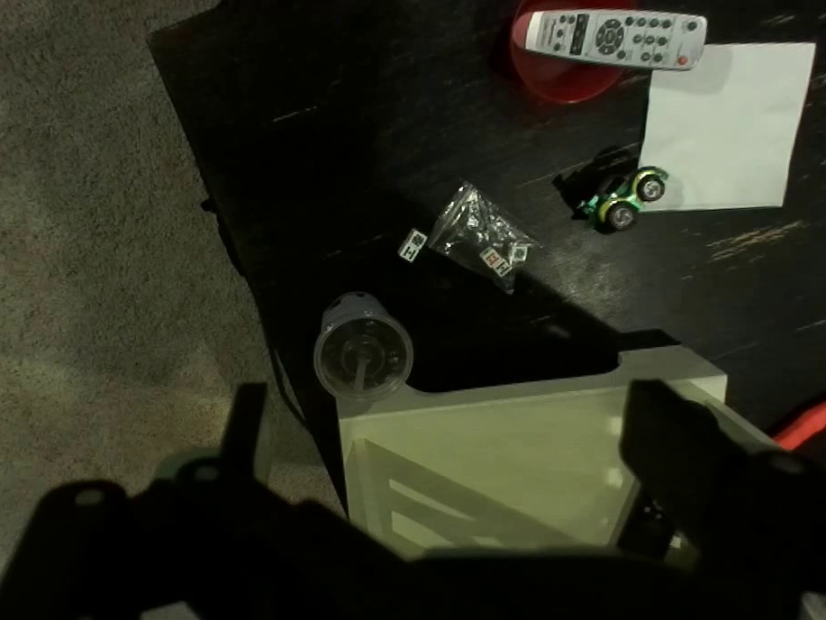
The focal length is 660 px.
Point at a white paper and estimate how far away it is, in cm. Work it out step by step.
Pixel: (730, 125)
Endpoints: (726, 44), (728, 208)
Size in the image = √((728 - 726)² + (208 - 44)²) = 164 px
Real size ≈ 17.0 cm
Distance from the camera = focal length × real size / size in the image = 660 × 17.0 / 164 = 68.4 cm
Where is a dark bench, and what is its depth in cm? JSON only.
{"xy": [322, 136], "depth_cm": 68.5}
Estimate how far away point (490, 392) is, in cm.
72.9
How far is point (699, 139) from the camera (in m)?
0.701
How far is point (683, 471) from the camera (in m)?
0.134
